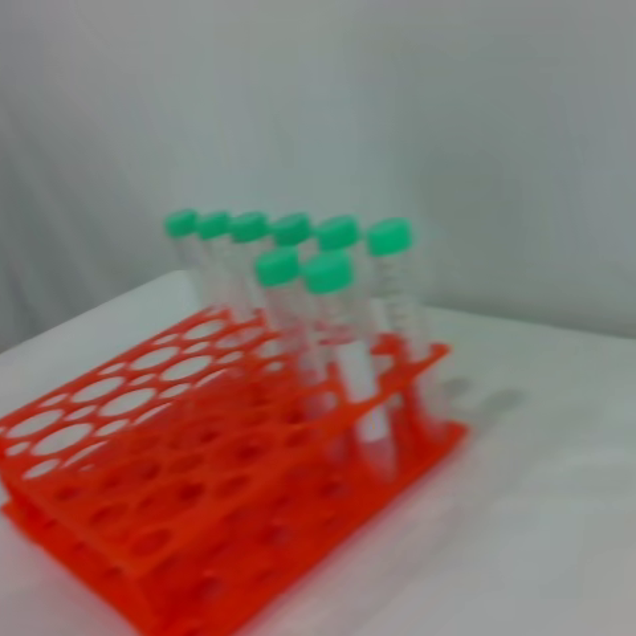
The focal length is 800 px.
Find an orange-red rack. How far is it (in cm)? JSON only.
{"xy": [172, 473], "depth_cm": 35.4}
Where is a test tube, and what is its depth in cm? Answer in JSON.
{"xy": [327, 272], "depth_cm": 33.8}
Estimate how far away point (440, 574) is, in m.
0.334
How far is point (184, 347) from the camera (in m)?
0.481
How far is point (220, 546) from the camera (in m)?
0.351
